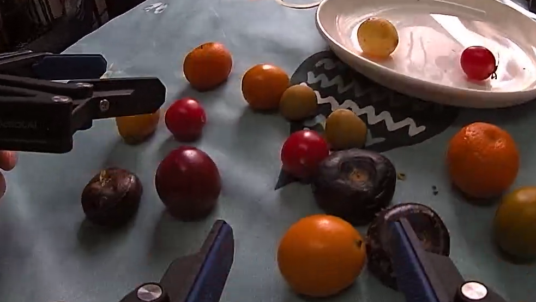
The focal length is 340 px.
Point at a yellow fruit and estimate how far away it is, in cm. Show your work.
Location: (377, 36)
Edges: (358, 45), (397, 32)
Apparent size = sqrt((397 - 358)**2 + (45 - 32)**2) = 41 px
Physical size ~ 3.6 cm
Depth = focal length * physical size / apparent size = 340 * 3.6 / 41 = 29.9 cm
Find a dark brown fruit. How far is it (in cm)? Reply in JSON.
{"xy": [421, 221], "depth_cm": 15.5}
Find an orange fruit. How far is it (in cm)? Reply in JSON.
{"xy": [320, 254], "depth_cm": 13.3}
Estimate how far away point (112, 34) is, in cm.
39.6
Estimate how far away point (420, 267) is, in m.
0.087
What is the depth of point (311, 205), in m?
0.190
